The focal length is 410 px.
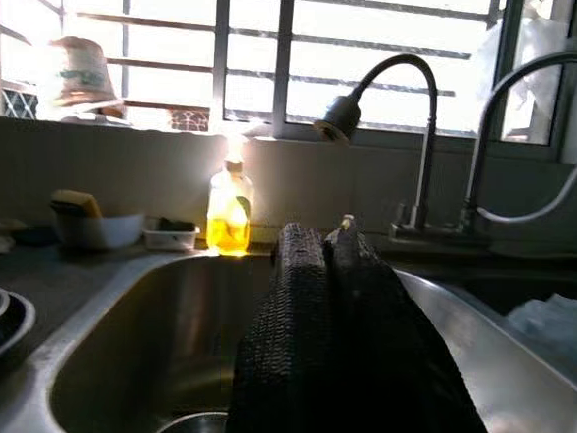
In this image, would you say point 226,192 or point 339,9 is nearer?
point 226,192

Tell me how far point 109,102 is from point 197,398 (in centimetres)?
58.9

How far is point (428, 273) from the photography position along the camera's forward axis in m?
0.631

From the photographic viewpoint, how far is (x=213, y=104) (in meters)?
0.783

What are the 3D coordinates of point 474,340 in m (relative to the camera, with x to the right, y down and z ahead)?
(0.217, 0.144, 0.476)

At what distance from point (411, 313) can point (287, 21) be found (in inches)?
32.64

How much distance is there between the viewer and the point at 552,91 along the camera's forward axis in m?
0.787

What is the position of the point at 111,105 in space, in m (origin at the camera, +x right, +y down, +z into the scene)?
(-0.355, -0.224, 0.808)

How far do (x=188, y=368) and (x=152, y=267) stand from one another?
0.157 meters

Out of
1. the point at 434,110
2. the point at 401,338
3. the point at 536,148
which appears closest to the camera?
the point at 401,338

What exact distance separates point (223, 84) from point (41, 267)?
44.3 cm

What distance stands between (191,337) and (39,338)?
29.1cm

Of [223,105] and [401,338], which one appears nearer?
[401,338]

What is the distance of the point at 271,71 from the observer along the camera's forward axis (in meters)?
0.807

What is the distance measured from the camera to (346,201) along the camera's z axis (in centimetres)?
72.9

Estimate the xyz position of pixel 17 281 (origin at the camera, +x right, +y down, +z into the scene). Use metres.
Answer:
(-0.344, 0.082, 0.515)

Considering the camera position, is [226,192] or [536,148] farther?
[536,148]

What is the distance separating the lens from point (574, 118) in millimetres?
767

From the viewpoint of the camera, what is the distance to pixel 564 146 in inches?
30.64

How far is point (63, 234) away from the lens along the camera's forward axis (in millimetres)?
594

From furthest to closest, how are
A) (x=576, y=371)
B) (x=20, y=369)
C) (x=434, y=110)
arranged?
1. (x=434, y=110)
2. (x=576, y=371)
3. (x=20, y=369)

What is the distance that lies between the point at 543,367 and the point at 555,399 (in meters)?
0.030

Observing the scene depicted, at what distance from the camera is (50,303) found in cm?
44.2
